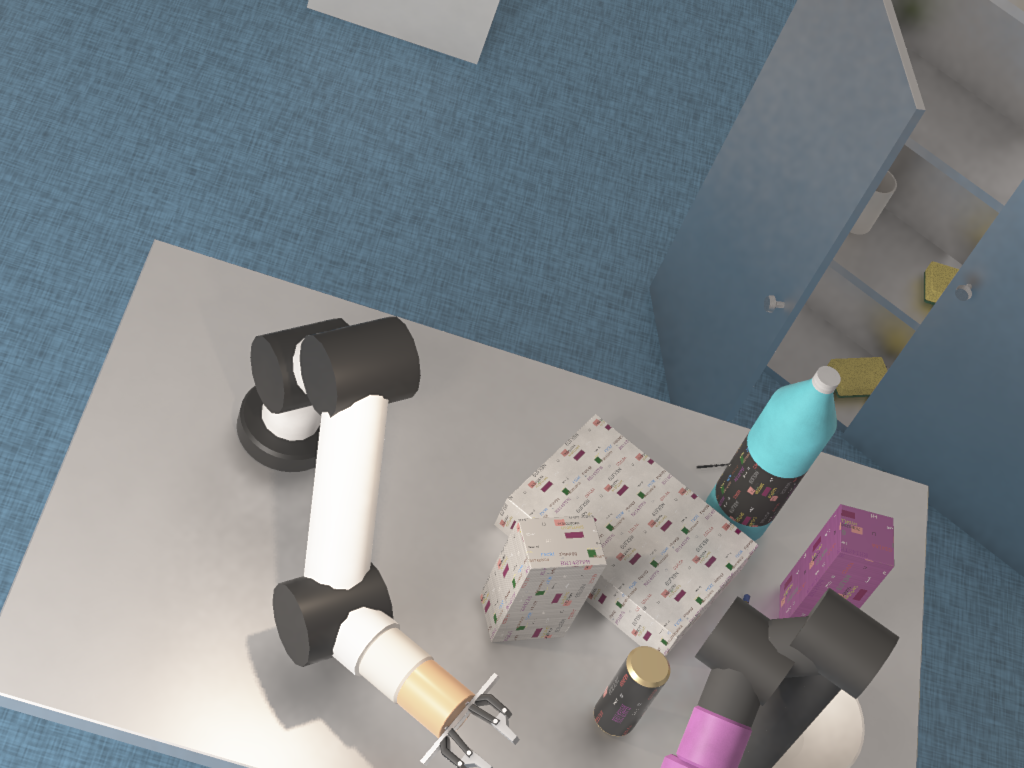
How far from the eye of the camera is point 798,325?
363.6cm

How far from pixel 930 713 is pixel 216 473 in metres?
1.448

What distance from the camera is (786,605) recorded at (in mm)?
2416

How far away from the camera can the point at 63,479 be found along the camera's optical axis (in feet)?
7.448

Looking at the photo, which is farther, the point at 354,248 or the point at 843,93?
the point at 354,248

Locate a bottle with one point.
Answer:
(777, 453)

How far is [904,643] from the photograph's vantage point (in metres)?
2.463

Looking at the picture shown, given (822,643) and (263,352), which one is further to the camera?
(263,352)

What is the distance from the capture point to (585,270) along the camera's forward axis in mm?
3596

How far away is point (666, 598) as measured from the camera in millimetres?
2327

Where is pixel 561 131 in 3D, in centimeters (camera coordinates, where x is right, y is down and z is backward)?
(9.9, -50.4, -380.3)

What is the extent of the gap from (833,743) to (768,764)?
0.940ft

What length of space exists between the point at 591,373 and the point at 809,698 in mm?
1572

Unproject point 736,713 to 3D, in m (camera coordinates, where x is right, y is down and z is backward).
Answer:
(0.221, 0.324, -1.872)

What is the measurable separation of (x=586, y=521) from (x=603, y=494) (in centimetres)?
17.7

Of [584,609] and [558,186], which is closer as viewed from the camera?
[584,609]

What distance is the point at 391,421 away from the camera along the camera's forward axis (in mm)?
2452

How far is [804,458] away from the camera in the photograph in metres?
2.338
